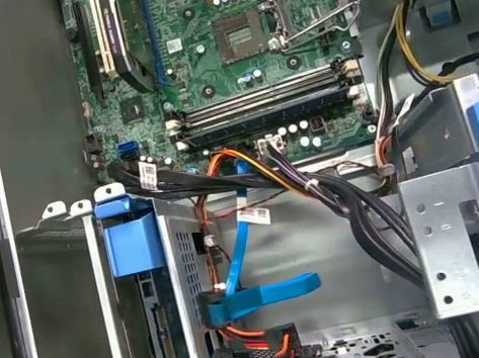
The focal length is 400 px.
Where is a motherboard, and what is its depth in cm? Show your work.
Pixel: (200, 59)
Endpoints: (78, 76), (359, 44)
Size in pixels = √((359 - 78)² + (76 - 44)²) = 283 px
True size ≈ 25.4 cm
Distance = focal length · true size / size in pixels = 400 · 25.4 / 283 = 35.9 cm
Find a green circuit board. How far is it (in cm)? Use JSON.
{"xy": [196, 30], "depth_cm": 35.6}
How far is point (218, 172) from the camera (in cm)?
30.7
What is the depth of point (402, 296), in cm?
32.3
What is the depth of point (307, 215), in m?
0.345
